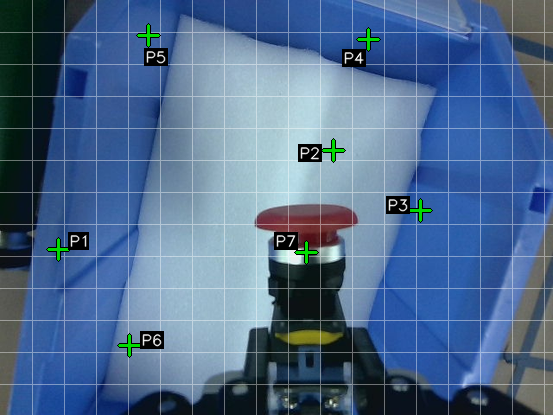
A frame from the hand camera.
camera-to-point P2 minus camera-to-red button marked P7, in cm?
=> 11.2 centimeters
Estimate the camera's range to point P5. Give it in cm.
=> 19.7 centimeters
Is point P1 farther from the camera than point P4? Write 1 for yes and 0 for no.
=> 0
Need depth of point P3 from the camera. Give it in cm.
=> 25.8 centimeters
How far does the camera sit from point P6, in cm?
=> 27.4 centimeters
